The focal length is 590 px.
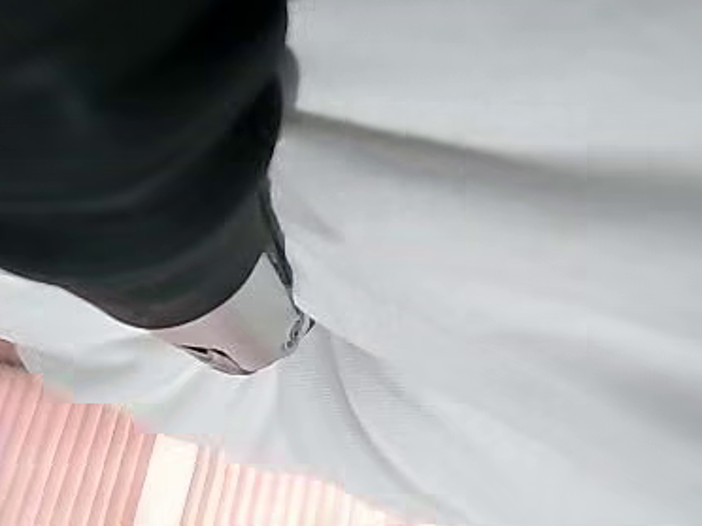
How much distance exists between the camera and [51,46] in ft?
0.33

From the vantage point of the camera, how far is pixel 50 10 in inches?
3.81

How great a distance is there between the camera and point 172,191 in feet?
0.41

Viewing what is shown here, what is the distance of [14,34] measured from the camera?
0.316 ft

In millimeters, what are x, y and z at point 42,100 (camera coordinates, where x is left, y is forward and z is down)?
(54, 106, -28)

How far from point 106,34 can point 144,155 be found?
0.073ft

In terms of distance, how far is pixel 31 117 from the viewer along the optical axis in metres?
0.11

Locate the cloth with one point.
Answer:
(612, 274)

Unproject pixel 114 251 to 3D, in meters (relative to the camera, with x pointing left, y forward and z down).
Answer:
(0.051, 0.128, -0.002)

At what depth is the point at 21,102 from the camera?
106 mm

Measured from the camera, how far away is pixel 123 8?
0.343 feet

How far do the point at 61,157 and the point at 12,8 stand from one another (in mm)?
27

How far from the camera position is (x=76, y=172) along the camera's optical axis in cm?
11.6
